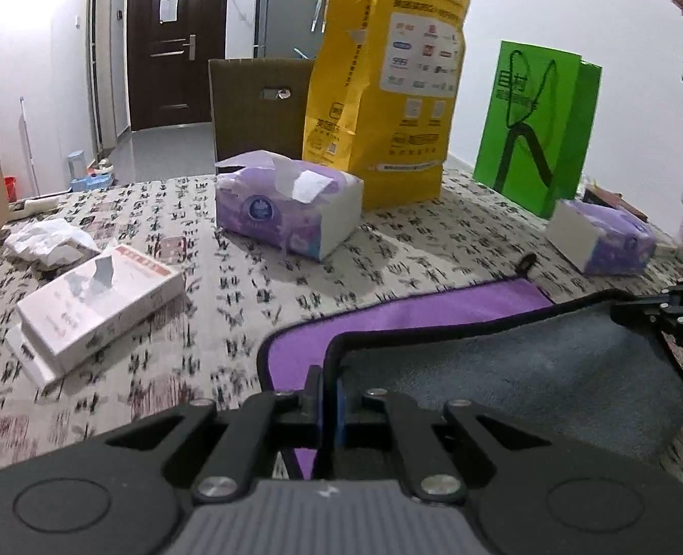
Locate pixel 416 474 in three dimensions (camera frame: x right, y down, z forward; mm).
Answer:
(14, 35, 61)

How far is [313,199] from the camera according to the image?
0.343m

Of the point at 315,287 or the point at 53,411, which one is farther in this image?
the point at 315,287

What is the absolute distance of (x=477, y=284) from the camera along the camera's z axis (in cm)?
35.9

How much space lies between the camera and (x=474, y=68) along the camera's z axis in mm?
1195

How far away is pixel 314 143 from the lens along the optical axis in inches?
18.99

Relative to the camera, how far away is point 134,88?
358.4 centimetres

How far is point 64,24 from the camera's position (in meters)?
1.698

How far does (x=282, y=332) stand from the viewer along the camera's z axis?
0.285m

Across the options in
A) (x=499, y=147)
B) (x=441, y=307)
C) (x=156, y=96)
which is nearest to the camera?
(x=441, y=307)

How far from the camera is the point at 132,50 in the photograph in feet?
10.985

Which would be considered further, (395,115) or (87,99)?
(87,99)

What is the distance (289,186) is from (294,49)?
2.790 metres

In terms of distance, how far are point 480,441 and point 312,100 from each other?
1.576ft

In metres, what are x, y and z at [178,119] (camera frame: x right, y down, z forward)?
(-1.919, -1.881, 3.963)

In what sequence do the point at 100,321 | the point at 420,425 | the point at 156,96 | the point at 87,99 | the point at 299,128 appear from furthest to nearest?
the point at 156,96, the point at 87,99, the point at 299,128, the point at 100,321, the point at 420,425

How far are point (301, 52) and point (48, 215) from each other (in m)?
2.717

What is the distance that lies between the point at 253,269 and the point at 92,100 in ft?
11.662

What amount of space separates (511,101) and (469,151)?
83.8cm

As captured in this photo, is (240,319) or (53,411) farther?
(240,319)

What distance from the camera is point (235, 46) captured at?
3710 mm

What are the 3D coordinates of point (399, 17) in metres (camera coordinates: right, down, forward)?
(0.065, -0.283, 0.343)

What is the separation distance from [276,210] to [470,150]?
1.190m
